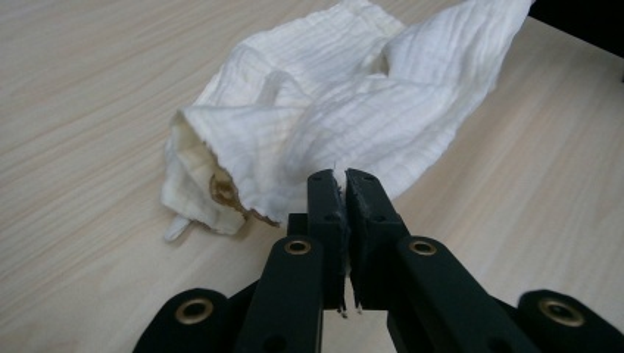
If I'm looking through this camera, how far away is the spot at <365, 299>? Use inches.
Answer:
Approximately 3.1 in.
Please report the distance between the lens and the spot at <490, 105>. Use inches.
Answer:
Approximately 10.0 in.
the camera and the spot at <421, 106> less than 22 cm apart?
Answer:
Yes.
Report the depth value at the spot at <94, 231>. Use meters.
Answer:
Approximately 0.177 m.
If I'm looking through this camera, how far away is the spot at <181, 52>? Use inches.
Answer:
Approximately 10.4 in.
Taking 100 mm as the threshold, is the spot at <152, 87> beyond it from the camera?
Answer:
Yes.
